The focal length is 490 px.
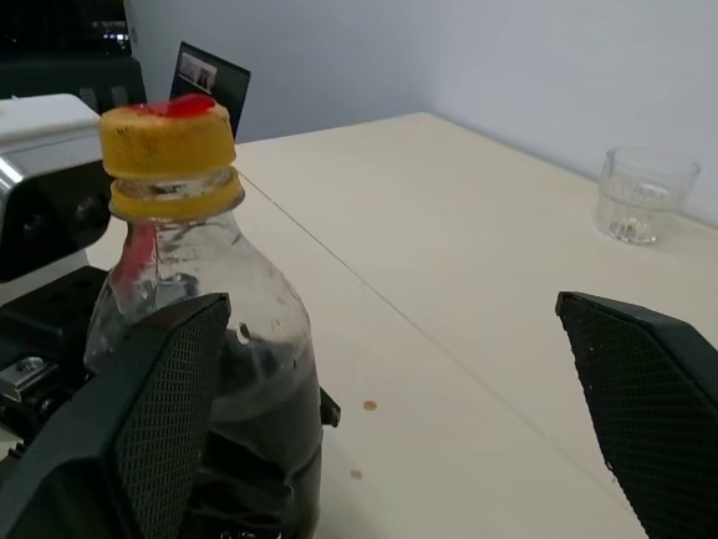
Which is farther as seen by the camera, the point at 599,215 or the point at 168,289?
the point at 599,215

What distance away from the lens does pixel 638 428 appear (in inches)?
3.02

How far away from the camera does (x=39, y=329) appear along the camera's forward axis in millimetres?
141

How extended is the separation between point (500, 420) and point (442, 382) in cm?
4.5

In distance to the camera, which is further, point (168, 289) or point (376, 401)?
point (376, 401)

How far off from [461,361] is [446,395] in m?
0.035

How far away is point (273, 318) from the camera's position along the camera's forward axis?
0.128 meters

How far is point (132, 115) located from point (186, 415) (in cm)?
6.4

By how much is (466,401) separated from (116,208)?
26.9cm

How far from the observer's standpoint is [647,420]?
0.075 m

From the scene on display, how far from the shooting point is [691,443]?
2.59 inches

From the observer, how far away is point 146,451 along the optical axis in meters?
0.064

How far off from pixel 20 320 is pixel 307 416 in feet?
0.298

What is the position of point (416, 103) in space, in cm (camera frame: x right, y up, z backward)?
(10.0, 28.9, -85.5)

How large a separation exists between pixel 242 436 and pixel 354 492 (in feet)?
0.528

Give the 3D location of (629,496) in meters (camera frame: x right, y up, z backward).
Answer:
(0.043, -0.036, -0.080)

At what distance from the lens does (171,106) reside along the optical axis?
103 millimetres

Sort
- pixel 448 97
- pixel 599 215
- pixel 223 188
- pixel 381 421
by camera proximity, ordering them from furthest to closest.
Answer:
pixel 448 97, pixel 599 215, pixel 381 421, pixel 223 188

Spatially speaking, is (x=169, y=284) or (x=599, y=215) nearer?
(x=169, y=284)

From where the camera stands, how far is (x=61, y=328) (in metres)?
0.141

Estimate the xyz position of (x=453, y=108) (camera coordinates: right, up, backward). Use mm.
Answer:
(157, 266, -814)

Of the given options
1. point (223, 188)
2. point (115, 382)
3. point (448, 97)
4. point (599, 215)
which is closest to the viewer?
point (115, 382)

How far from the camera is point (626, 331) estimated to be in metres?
0.080
